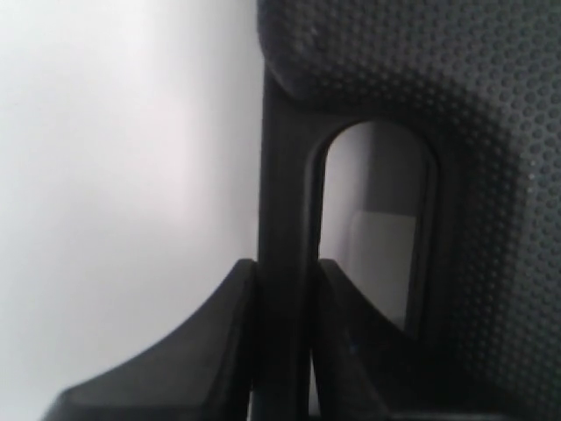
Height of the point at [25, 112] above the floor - 0.0 centimeters
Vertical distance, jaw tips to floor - 2.6 centimeters
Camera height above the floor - 13.6 centimeters
